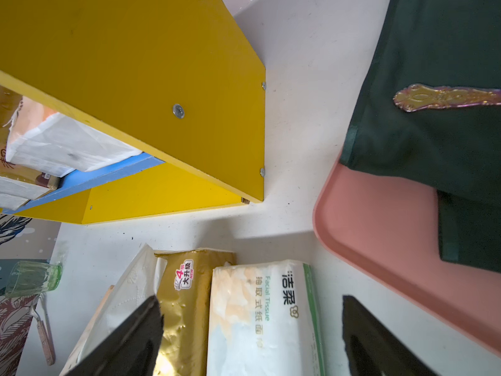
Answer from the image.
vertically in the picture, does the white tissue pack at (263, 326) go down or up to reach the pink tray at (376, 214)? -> up
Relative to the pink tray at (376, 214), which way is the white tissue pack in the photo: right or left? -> left
